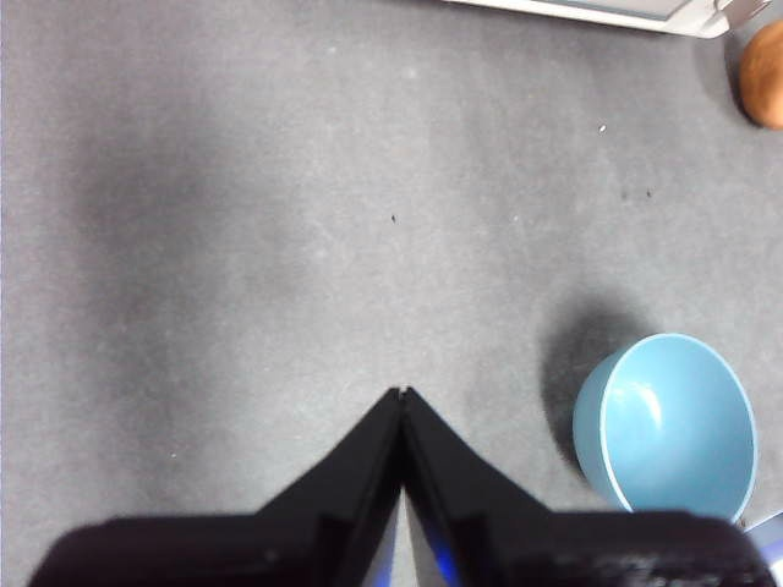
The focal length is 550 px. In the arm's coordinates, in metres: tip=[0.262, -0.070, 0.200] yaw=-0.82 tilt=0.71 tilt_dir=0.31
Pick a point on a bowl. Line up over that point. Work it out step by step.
Bowl: at (667, 426)
Going straight down, the gripper lands at: (283, 441)
Gap right in the image ≈ 0.250 m
Gap up in the image ≈ 0.010 m
Image right, in the arm's axes = (cos(yaw), sin(yaw)) = (cos(-0.82), sin(-0.82)) = (0.682, -0.731)
Image up, in the arm's axes = (-sin(yaw), cos(yaw)) = (0.731, 0.682)
Move = gap right * image right + gap up * image up = 0.250 * (0.682, -0.731) + 0.010 * (0.731, 0.682) = (0.178, -0.176) m
Target = tip + move = (0.262, -0.070) + (0.178, -0.176) = (0.440, -0.246) m
Length of the move = sqrt(0.178^2 + (-0.176)^2) = 0.250 m
Lined up to begin with (within 0.02 m)? 0.250 >= 0.02, so no
